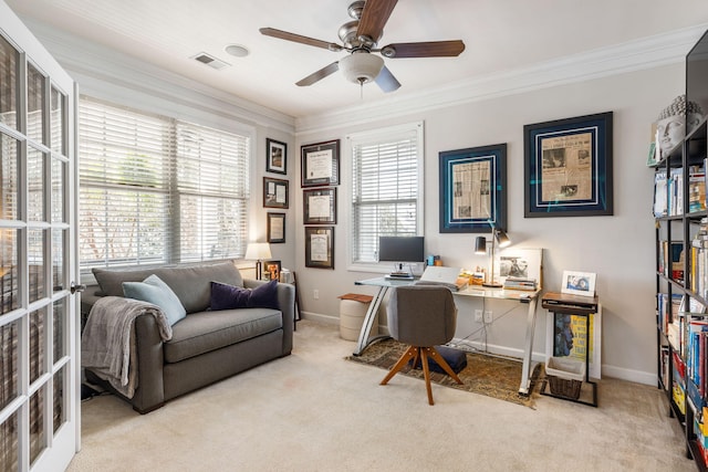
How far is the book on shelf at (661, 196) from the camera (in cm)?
253.1
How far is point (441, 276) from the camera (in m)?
3.24
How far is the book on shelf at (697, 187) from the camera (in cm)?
183.4
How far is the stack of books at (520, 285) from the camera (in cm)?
311.1
